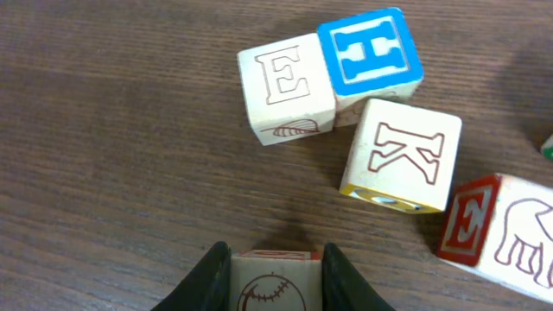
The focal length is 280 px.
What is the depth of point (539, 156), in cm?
11.1
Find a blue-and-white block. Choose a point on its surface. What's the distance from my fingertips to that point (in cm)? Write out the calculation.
Where the fingertips would meet: at (273, 257), depth ≈ 9.5 cm
Blue-and-white block: at (369, 48), depth ≈ 9.9 cm
Ahead = object depth − fingertip depth = 9.9 − 9.5 = 0.4 cm
Right of the fingertips ≈ 3.4 cm
Down from the fingertips ≈ -7.2 cm
Total distance = √(ahead² + right² + down²) = √(0.4² + 3.4² + (-7.2)²) = 8.0 cm
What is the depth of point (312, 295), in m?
0.080
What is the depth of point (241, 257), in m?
0.083
